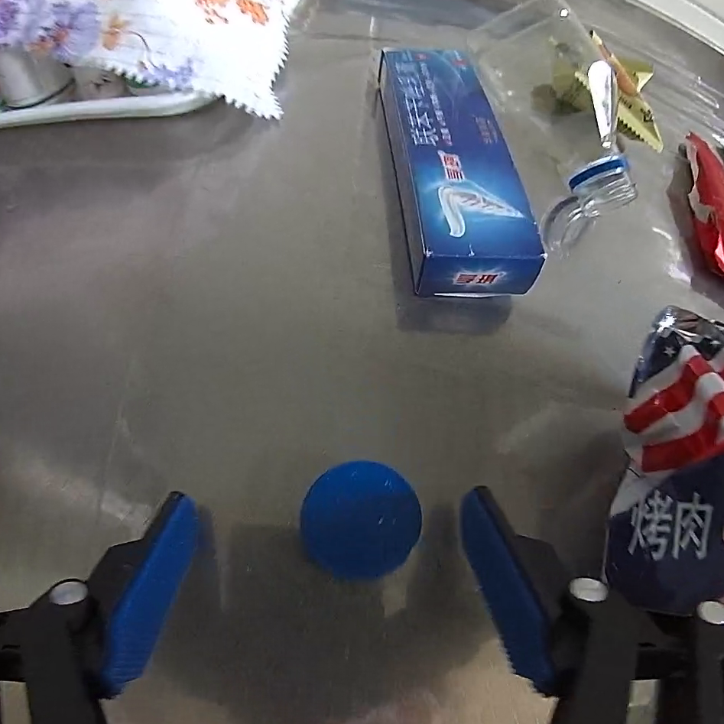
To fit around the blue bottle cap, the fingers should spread 3.2 centimeters.
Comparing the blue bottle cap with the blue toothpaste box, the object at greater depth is the blue toothpaste box.
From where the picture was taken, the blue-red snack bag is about 8.7 centimeters away.
